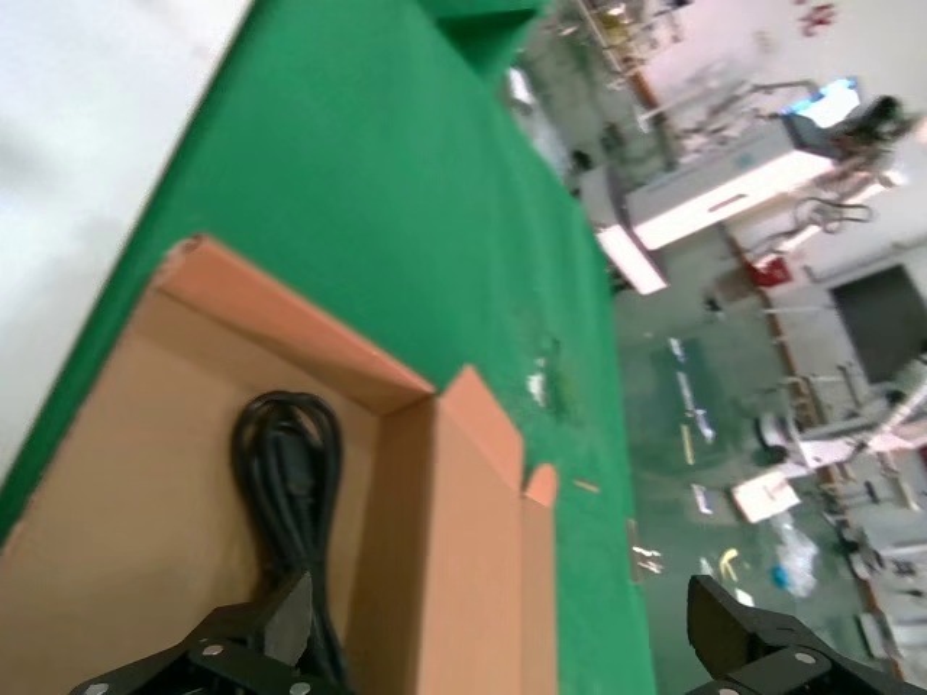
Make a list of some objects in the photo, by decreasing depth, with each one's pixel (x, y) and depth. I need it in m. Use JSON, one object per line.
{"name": "black panel", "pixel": [884, 316], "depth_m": 6.191}
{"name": "clear plastic bag", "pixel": [795, 552], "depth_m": 4.213}
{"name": "cardboard box", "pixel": [762, 497], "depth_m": 3.596}
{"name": "black power cable", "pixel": [832, 216], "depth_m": 2.672}
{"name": "cardboard box", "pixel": [442, 576], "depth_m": 0.331}
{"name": "black power cable", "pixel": [287, 449], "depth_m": 0.312}

